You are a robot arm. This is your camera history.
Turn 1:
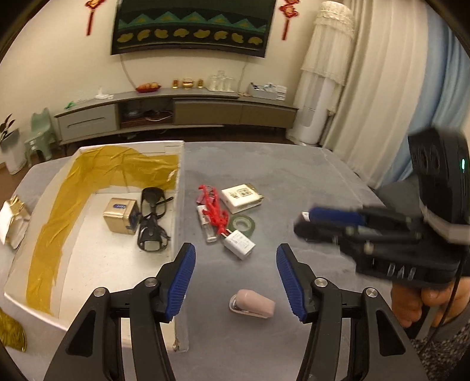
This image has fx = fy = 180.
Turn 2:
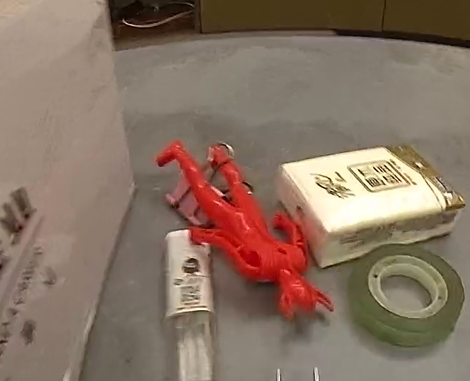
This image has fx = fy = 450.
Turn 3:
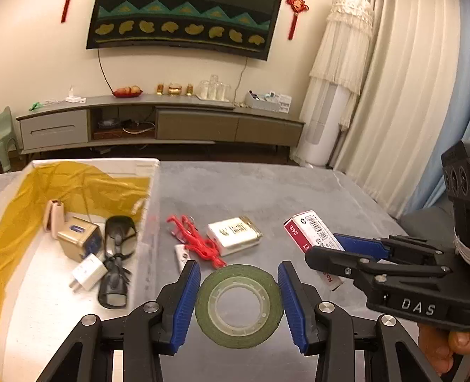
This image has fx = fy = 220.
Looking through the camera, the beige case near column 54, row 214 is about 250 millimeters away.
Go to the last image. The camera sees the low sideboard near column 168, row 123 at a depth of 1363 millimeters.
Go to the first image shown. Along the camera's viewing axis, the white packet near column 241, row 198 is 359 millimeters out.
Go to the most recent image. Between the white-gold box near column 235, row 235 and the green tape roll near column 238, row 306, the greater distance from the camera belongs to the white-gold box.
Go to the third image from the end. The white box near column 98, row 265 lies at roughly 216 millimeters from the camera.
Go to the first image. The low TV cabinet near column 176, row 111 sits 1317 millimeters from the camera.
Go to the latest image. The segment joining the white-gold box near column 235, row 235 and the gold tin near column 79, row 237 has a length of 229 millimeters.
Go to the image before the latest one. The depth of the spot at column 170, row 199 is 228 millimeters.
